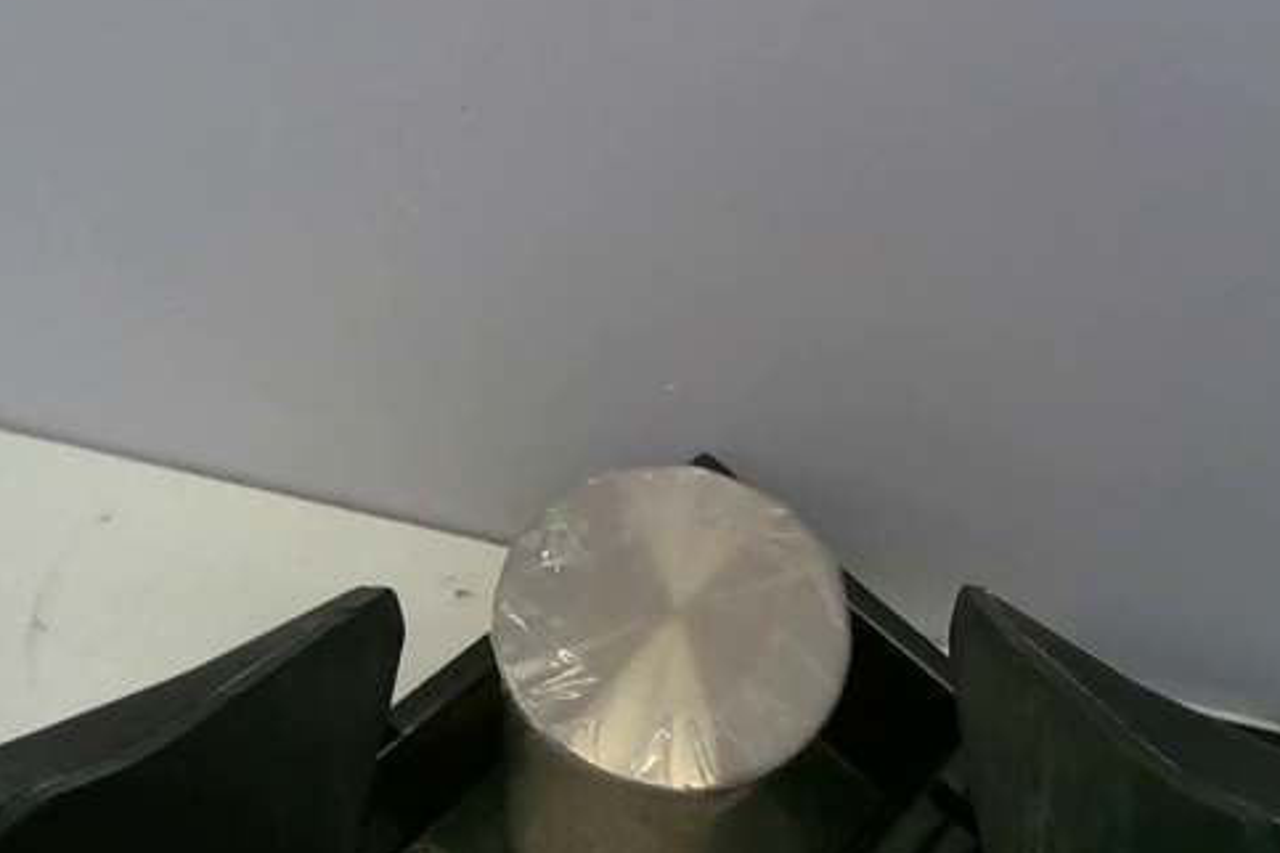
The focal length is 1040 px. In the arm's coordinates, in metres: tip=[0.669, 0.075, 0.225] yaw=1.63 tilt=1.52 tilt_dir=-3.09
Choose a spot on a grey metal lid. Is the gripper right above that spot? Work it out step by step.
Grey metal lid: pixel (671, 626)
Where the gripper would land: (645, 719)
Gap right in the picture ≈ 0.004 m
Gap up in the picture ≈ 0.018 m
Picture right, in the arm's axes = (cos(yaw), sin(yaw)) = (cos(1.63), sin(1.63)) = (-0.059, 0.998)
Picture up, in the arm's axes = (-sin(yaw), cos(yaw)) = (-0.998, -0.059)
Move = gap right × picture right + gap up × picture up = 0.004 × (-0.059, 0.998) + 0.018 × (-0.998, -0.059) = (-0.018, 0.003) m
Target = tip + move = (0.669, 0.075) + (-0.018, 0.003) = (0.651, 0.078) m
Length of the move = √((-0.018)² + 0.003²) = 0.018 m
Lined up (within 0.02 m)? 0.018 < 0.02, so yes
